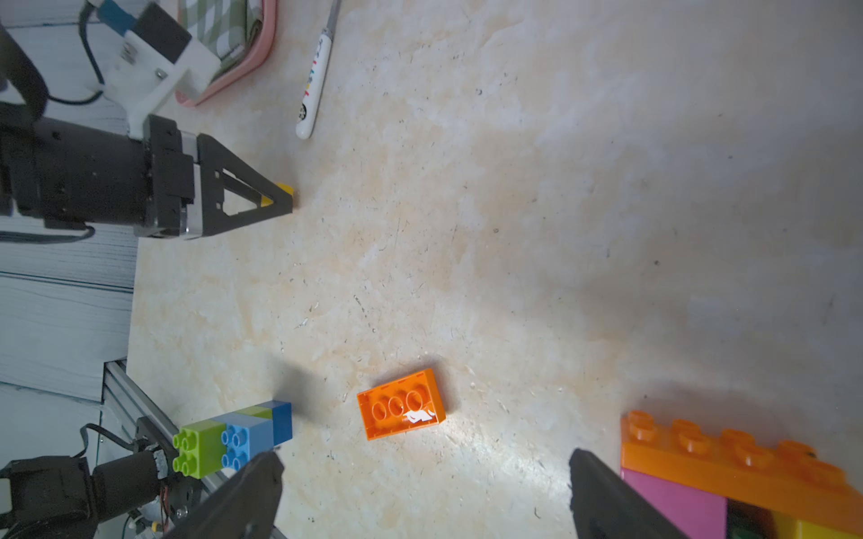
In a mirrored copy of the camera image, which side of the small lime-green square plastic brick seen at (196, 440) would the orange brick seen at (780, 479) appear on: left or right? Answer: left
In standard pixel coordinates, does the small lime-green square plastic brick seen at (196, 440) have a smaller x-coordinate than the orange brick seen at (780, 479)? Answer: yes
For an observer way out past the small lime-green square plastic brick seen at (196, 440) and the orange brick seen at (780, 479), facing the camera, which would be the background object, the small lime-green square plastic brick seen at (196, 440) or the orange brick seen at (780, 479)? Answer: the orange brick
